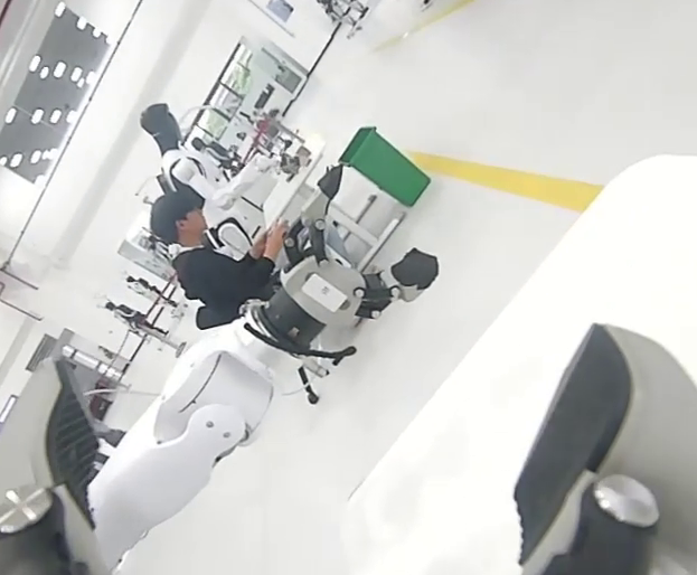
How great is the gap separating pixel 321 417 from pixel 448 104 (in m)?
2.197

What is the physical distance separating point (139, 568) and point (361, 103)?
4642 mm

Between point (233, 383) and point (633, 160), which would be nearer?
point (233, 383)

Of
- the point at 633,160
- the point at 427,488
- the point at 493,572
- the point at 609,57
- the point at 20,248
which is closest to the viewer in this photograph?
the point at 493,572

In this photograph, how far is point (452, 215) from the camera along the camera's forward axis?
2.478m

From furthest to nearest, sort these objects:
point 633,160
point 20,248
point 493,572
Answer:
point 20,248, point 633,160, point 493,572

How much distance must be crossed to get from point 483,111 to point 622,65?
2.896ft

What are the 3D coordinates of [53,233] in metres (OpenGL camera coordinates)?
(-4.165, 0.733, -6.725)

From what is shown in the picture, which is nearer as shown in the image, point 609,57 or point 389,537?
point 389,537

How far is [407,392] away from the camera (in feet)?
6.364

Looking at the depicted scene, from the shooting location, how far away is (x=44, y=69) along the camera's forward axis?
21.561 feet

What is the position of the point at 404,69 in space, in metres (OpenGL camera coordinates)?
(0.476, 1.943, -4.730)

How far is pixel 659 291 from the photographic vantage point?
1.578ft

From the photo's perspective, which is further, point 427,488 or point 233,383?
point 427,488

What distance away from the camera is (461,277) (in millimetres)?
2098

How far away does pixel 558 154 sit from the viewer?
2040mm

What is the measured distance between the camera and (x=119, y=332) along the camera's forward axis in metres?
6.960

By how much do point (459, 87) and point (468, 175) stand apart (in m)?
1.058

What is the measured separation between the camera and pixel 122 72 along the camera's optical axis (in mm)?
6695

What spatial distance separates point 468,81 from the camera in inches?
130.53

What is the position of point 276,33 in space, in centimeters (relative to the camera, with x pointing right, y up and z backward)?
(-102.5, 344.3, -703.9)

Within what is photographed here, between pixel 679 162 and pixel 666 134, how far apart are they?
1297mm

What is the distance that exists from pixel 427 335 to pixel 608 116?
1.019 meters
